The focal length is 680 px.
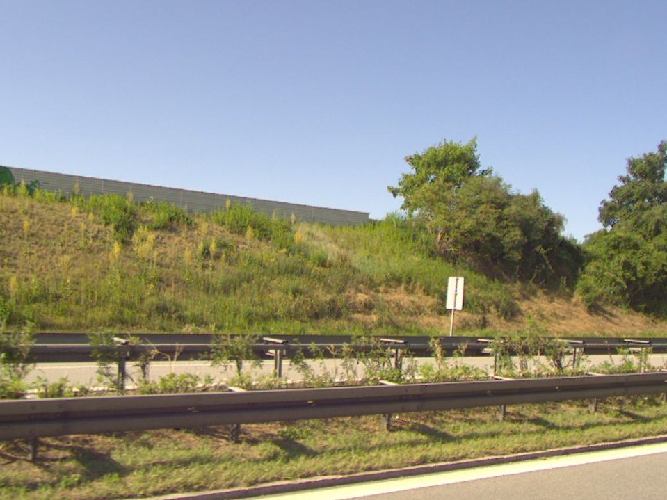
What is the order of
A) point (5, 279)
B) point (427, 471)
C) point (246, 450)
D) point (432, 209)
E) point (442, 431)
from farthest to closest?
point (432, 209), point (5, 279), point (442, 431), point (427, 471), point (246, 450)

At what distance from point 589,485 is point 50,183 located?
27.5m

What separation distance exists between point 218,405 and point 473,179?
3772 centimetres

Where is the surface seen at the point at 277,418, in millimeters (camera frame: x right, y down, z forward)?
(-621, 1782, 7417)

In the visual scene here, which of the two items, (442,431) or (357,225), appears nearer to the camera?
(442,431)

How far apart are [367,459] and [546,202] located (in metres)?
42.2

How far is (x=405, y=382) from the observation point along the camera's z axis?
7.54 meters

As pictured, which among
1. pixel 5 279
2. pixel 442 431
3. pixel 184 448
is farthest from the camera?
pixel 5 279

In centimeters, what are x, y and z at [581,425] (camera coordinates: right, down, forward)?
(312, 216, 910)

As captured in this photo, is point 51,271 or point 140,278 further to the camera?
point 140,278

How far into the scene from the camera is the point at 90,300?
22.8 metres

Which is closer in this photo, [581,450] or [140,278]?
[581,450]

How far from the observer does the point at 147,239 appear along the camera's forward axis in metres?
25.7

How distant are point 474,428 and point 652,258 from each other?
47145 mm

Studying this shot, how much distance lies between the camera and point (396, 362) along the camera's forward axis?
30.3 feet

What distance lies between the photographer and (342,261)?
3271 centimetres

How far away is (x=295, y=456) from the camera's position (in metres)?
6.29

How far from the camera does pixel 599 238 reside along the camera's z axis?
157ft

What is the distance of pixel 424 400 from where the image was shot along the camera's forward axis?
25.4ft

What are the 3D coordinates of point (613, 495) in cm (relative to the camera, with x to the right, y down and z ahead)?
(236, 202, 606)

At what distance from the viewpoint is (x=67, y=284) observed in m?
22.9

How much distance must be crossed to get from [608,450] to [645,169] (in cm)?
6066

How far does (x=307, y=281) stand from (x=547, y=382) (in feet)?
67.5
